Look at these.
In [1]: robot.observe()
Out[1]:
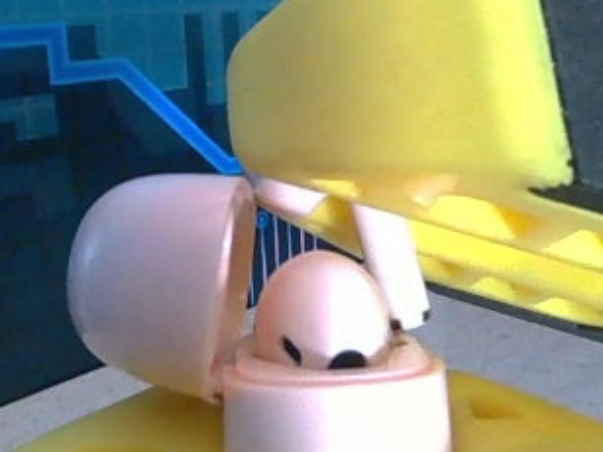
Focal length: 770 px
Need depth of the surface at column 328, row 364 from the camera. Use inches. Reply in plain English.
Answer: 2.6 in from the camera.
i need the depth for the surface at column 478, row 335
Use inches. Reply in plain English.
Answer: Around 28.0 in.
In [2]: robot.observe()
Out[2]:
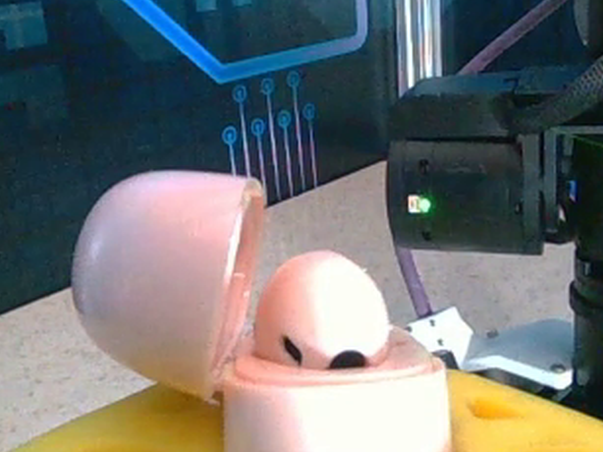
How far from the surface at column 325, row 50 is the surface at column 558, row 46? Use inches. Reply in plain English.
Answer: Approximately 9.9 in.
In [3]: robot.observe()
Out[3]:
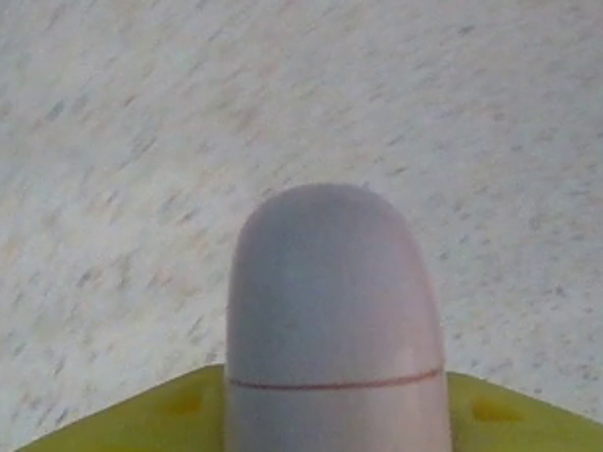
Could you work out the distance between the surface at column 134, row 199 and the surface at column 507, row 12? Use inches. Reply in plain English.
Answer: About 9.0 in.
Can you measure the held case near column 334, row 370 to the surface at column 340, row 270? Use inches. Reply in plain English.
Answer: About 0.3 in apart.
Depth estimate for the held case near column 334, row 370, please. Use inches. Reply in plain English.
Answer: Around 2.5 in.
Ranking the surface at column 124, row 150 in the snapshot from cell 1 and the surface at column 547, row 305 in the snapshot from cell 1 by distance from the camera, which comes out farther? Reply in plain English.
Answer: Farther: the surface at column 124, row 150 in the snapshot from cell 1
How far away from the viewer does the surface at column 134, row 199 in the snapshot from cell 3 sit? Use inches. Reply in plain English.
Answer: Depth: 9.6 in.
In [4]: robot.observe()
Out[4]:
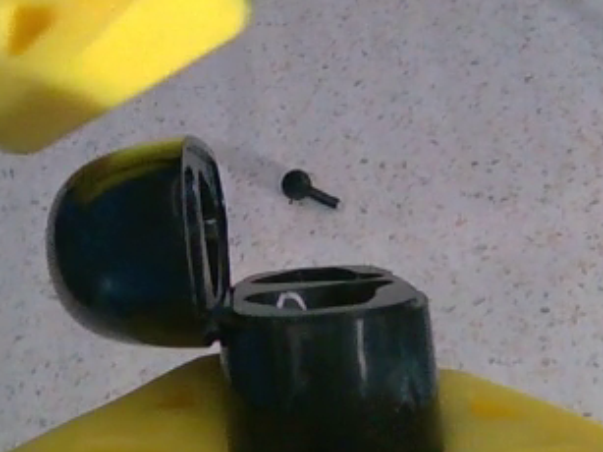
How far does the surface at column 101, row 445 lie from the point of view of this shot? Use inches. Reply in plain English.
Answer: I'd say 2.8 in.
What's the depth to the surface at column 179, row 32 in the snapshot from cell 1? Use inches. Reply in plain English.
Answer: 26.7 in.
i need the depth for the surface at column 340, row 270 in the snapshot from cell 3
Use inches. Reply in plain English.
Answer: Estimated at 2.7 in.
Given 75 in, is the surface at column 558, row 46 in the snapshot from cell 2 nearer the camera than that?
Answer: yes
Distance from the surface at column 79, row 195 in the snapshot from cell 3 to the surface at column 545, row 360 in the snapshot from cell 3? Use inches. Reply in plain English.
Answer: approx 8.3 in
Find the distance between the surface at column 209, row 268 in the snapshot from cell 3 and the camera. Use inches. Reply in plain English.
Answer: The depth is 10.0 in.
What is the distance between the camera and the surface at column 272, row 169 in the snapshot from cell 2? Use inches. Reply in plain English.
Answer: The surface at column 272, row 169 in the snapshot from cell 2 sits about 31.7 in away.
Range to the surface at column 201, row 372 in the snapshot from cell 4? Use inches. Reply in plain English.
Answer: About 3.4 in from the camera.
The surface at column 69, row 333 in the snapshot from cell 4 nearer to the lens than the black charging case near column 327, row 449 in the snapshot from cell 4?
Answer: no
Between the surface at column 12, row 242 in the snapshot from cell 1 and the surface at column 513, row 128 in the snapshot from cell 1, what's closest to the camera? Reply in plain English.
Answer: The surface at column 513, row 128 in the snapshot from cell 1 is nearer the lens.
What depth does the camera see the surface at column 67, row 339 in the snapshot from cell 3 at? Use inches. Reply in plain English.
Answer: Around 8.8 in.
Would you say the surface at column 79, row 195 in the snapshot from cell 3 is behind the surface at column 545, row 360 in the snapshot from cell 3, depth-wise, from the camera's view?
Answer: no
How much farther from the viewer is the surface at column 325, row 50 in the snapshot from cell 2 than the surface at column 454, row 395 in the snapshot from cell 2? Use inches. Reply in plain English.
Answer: That's about 29.3 in.
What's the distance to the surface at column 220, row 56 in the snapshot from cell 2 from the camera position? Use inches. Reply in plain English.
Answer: About 28.7 in.
